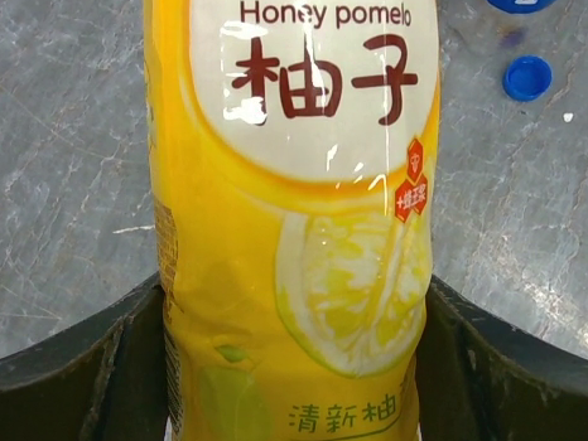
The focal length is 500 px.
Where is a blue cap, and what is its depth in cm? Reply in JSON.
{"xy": [529, 74], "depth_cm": 35.2}
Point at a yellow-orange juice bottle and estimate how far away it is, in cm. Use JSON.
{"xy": [290, 48], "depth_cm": 7.9}
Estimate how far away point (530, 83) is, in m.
0.35
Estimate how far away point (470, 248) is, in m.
0.35
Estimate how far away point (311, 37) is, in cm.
7.9
